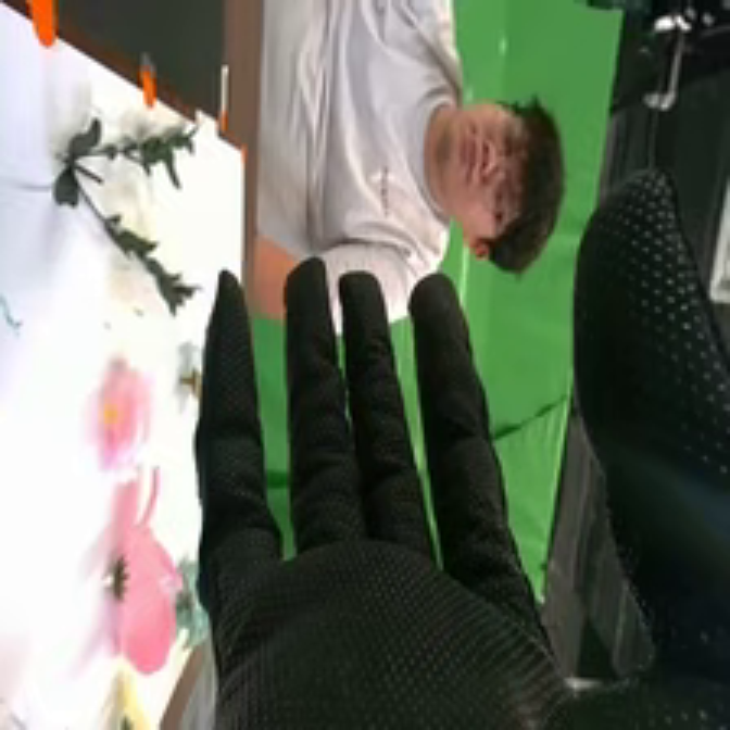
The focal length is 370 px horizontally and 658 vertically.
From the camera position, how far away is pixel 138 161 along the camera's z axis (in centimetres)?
24.5

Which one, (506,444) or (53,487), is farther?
(506,444)

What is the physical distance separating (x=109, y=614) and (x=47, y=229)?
14.3 centimetres

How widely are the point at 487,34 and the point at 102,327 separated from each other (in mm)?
1517

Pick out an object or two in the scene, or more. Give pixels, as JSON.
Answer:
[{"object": "yellow bloom", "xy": [128, 708]}]

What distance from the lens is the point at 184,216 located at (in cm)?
30.8

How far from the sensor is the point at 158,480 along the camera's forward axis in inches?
11.33

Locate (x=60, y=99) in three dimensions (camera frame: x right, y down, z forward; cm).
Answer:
(-15.4, -7.4, 18.2)

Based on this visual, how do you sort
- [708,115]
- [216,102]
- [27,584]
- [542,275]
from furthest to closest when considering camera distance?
[708,115] > [542,275] > [216,102] > [27,584]

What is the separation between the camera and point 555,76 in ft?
4.71

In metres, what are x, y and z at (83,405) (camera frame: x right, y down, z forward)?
(-0.162, 0.014, 0.207)

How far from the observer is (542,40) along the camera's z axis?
4.650 feet

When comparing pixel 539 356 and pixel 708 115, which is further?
pixel 708 115

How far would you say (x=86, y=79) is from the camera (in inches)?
7.78

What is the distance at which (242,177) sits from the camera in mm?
442

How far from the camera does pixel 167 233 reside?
0.28 m

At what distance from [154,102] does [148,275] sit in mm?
69

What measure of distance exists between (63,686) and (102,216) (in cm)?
15.1
